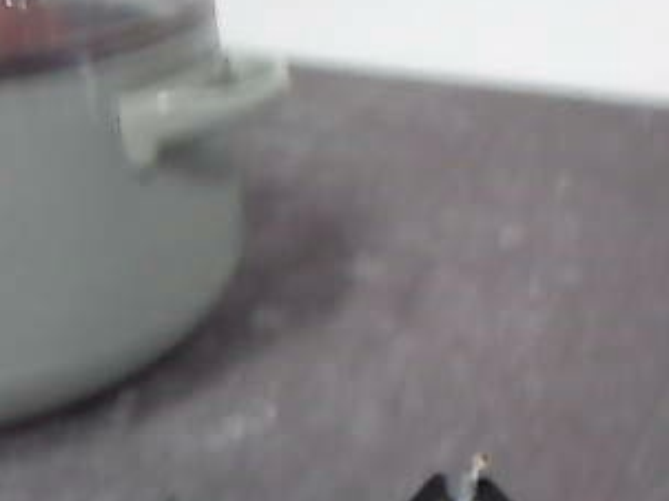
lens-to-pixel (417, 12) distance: 79 cm
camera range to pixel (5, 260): 33 cm
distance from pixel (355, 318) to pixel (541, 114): 32 cm
